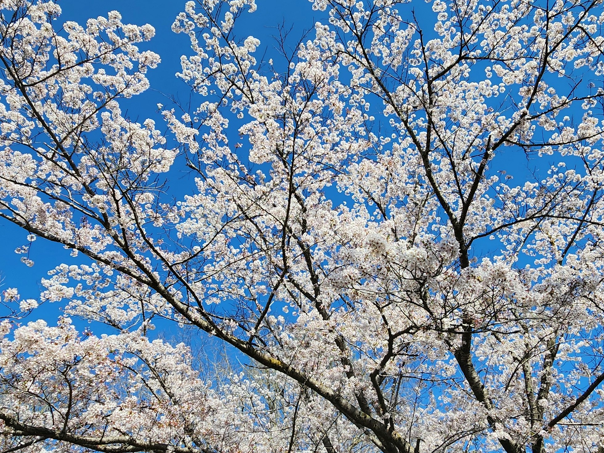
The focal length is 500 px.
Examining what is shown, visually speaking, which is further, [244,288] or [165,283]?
[244,288]

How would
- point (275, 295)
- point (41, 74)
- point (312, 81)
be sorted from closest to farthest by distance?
point (41, 74)
point (312, 81)
point (275, 295)

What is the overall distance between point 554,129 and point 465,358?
2811 mm

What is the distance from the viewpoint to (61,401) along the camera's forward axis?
4641mm

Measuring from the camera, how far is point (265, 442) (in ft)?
24.0

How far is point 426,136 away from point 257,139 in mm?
2036

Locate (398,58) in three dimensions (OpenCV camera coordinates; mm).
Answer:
(1173, -1998, 6187)

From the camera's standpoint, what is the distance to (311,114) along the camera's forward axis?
5468 millimetres

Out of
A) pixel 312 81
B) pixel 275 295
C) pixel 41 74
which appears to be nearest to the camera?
pixel 41 74

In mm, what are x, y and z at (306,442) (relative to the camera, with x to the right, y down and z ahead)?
(75, 3479, 7718)

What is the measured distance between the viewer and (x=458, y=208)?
693 centimetres

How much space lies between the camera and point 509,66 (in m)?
6.05

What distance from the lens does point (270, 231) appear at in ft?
20.2

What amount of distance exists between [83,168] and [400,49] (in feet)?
12.8

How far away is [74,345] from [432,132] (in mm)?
4438

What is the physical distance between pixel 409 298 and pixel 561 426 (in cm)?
225

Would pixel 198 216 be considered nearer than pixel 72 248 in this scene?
No

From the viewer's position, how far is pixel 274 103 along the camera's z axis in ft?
17.9

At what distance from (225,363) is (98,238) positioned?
8803 mm

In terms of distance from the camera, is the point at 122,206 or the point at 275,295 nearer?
the point at 122,206

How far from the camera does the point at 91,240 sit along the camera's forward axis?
5115mm

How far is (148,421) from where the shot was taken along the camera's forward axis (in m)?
4.89

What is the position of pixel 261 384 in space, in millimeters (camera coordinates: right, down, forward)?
(-852, 3388, 10334)
